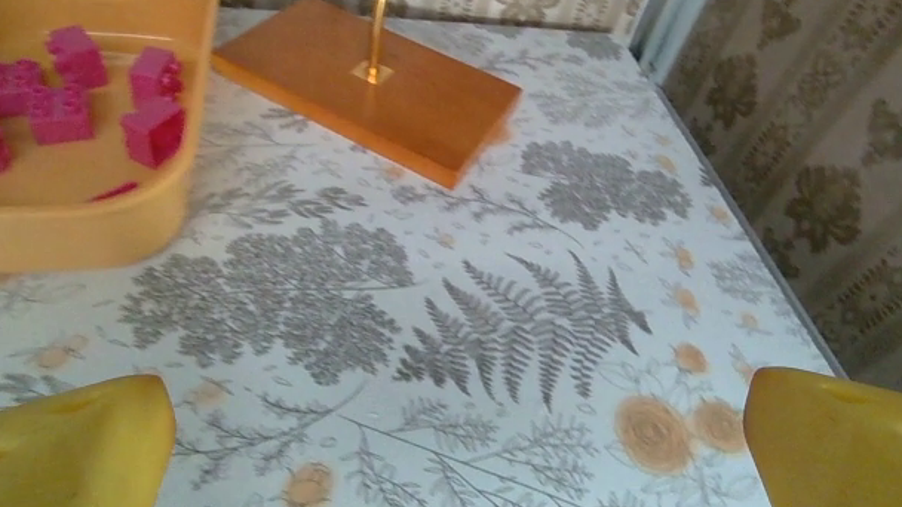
fingertip distance (the magenta-pink brick @ (77, 55))	39.8cm
the pink brick @ (60, 119) left/right of gripper	left
